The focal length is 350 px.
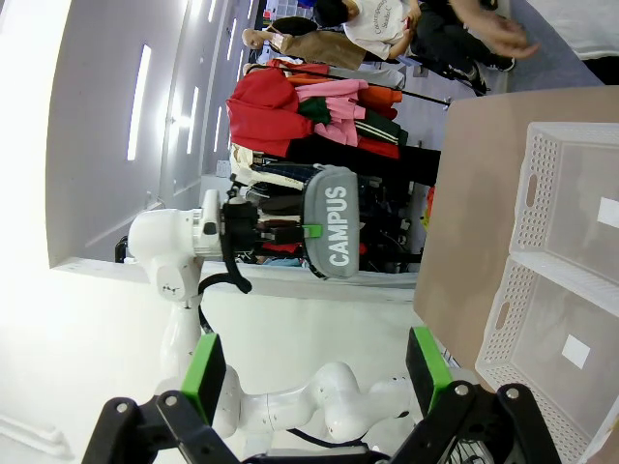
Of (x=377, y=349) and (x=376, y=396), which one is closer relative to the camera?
(x=376, y=396)

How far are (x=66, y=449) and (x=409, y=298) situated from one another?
271.8 cm

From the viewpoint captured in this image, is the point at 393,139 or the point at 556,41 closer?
the point at 556,41

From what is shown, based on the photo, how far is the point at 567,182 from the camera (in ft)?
1.466

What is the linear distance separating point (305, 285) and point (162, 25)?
2700 mm

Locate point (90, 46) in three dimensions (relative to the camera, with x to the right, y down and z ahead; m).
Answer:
(-1.423, -1.223, 1.673)

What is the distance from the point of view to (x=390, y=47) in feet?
6.222

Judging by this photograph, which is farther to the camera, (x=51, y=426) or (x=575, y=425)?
(x=51, y=426)

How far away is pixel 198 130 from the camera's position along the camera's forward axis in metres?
4.415

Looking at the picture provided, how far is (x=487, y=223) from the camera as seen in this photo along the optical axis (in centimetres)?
65.9

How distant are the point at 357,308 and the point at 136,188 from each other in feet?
7.312

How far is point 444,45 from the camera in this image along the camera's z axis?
153.2cm

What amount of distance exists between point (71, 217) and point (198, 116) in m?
2.871

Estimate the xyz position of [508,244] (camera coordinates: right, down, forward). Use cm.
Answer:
(36.5, 1.0, 59.0)

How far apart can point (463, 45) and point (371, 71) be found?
1.549 m

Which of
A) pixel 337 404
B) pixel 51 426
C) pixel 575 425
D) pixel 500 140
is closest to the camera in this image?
pixel 575 425

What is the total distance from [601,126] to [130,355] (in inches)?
86.42

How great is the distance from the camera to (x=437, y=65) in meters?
1.840

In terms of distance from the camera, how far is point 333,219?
2.076 ft

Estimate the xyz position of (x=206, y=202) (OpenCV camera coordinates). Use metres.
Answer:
(-0.181, -0.061, 0.573)

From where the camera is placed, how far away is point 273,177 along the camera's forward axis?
1.735 m

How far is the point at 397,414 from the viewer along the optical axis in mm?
833

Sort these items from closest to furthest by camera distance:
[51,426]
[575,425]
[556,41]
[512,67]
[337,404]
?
[575,425] < [337,404] < [556,41] < [512,67] < [51,426]
